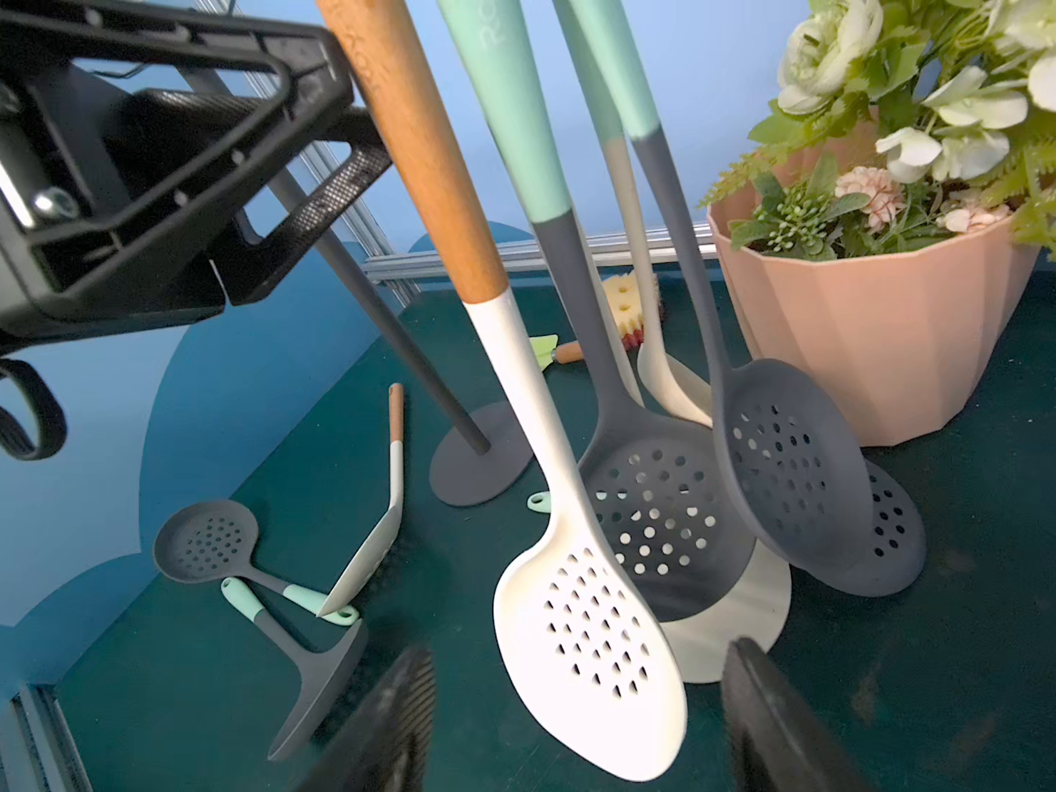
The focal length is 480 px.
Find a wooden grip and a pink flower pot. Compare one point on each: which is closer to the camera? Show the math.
Wooden grip: pixel (373, 28), depth ≈ 12.1 cm
Pink flower pot: pixel (892, 325), depth ≈ 28.1 cm
Depths: 12.1 < 28.1
Closer: wooden grip
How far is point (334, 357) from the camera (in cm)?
84.0
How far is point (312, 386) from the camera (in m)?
0.813
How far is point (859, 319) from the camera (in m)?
0.284
